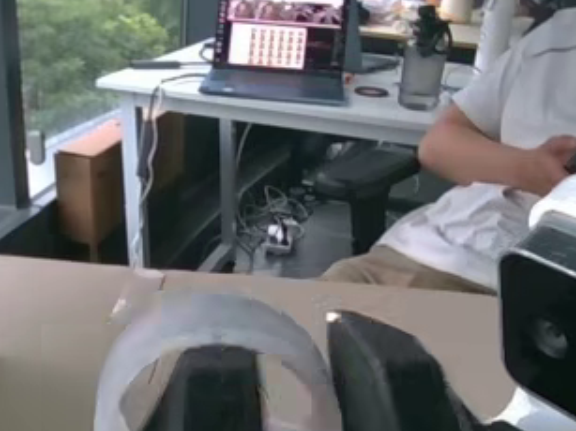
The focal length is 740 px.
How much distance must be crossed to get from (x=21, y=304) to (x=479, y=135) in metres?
0.956

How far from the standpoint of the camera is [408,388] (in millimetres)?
76

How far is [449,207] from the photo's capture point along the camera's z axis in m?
1.187

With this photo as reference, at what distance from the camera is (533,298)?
0.145 meters

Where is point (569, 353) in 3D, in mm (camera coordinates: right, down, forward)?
(54, 26, 144)

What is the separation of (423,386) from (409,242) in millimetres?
1093

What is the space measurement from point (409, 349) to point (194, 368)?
0.027 metres

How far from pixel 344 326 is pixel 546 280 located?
5.4 centimetres

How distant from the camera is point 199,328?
0.333ft

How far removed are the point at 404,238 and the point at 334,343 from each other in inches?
42.36

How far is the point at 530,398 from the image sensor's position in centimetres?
17.3

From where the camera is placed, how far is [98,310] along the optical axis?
20.38 inches

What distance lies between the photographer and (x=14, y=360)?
1.470 feet

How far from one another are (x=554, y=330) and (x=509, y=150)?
3.603ft

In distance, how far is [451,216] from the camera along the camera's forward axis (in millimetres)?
1165

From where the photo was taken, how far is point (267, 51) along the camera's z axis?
1783 mm

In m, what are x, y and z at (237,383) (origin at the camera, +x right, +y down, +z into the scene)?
(-0.005, 0.018, 0.077)

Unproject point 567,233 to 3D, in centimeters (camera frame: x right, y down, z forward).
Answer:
(5.2, 0.4, 14.3)
